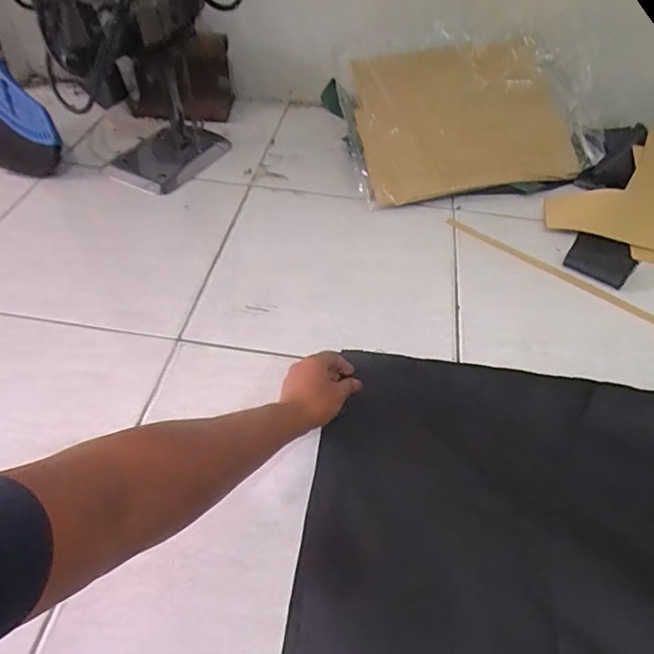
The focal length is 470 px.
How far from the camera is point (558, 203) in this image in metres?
0.895

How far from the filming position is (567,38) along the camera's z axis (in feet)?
3.021

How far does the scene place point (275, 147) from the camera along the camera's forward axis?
3.355 feet

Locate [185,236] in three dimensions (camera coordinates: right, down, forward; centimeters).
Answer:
(-24.3, -15.6, 81.3)

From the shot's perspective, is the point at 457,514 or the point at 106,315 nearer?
the point at 457,514

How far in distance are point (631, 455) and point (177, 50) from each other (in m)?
0.967

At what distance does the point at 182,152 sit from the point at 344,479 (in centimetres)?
77.2

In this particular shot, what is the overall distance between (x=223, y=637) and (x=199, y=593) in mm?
47

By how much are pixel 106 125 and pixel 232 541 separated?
0.948m

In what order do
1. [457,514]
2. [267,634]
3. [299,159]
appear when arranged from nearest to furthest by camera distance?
[267,634] → [457,514] → [299,159]

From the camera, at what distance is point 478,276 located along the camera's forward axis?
76.7 cm

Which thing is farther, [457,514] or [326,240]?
[326,240]

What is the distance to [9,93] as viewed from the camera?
0.821 m

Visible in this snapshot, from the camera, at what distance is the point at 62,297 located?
72.3 cm

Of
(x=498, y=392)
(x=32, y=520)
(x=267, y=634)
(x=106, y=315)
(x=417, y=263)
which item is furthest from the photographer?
(x=417, y=263)

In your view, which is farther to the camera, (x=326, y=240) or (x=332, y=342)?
(x=326, y=240)

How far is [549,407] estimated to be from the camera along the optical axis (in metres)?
0.603

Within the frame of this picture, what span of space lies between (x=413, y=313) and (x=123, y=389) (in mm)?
420

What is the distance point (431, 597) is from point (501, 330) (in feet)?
1.215

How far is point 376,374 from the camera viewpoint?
2.064ft

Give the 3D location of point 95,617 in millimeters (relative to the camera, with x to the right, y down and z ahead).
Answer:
(-221, 277, 452)

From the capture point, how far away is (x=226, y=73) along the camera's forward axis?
104.9cm

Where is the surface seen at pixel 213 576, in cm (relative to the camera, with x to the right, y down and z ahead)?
(-11.6, 25.4, 48.2)
